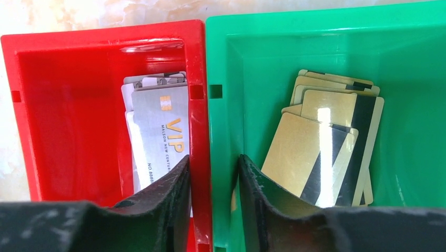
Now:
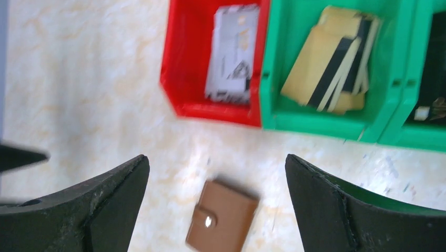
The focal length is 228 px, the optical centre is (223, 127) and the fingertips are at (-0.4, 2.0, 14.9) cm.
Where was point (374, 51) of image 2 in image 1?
[379, 149]
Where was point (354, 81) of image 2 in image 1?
[352, 192]
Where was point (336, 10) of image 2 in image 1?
[317, 80]
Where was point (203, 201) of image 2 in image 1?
out of view
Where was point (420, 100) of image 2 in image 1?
out of view
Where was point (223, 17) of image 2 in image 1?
[136, 94]
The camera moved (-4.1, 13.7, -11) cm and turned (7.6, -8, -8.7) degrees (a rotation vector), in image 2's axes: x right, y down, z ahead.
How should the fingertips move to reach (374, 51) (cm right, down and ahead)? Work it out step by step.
In image 1: (379, 149)
Lens distortion: small
With the camera's turn undone = (379, 149) rotated by (-7.6, 8, 8.7) degrees = (428, 214)
Disparity in y = 214 - 51 = 163 px
Pixels from centre = 214 - 127 = 87 px
Depth = (focal length * move down - pixels from centre * move ahead) / disparity = (228 * 13.7 - 87 * (-11)) / 163 = (3123.6 - (-957)) / 163 = 4080.6 / 163 = 25.0 cm
Right of the camera: about 16.8 cm
Down from the camera: about -8.5 cm
From the fingertips = (right, down, depth) - fingertips = (16.8, -8.5, 25.0) - (-0.4, 2.0, 14.9) = (17.2, -10.5, 10.1) cm
Between the fingers? no
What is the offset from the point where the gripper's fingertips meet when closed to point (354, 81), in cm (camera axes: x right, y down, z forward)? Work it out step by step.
In image 1: (352, 192)
Lens distortion: small
With the camera's turn undone = (352, 192) rotated by (-7.6, 8, 8.7) degrees = (391, 259)
Disparity in y = 259 - 81 = 178 px
Pixels from centre = 259 - 127 = 132 px
Depth = (focal length * move down - pixels from centre * move ahead) / disparity = (228 * 13.7 - 132 * (-11)) / 178 = (3123.6 - (-1452)) / 178 = 4575.6 / 178 = 25.7 cm
Right of the camera: about 14.9 cm
Down from the camera: about -5.3 cm
From the fingertips = (right, down, depth) - fingertips = (14.9, -5.3, 25.7) - (-0.4, 2.0, 14.9) = (15.3, -7.3, 10.8) cm
Between the fingers? no
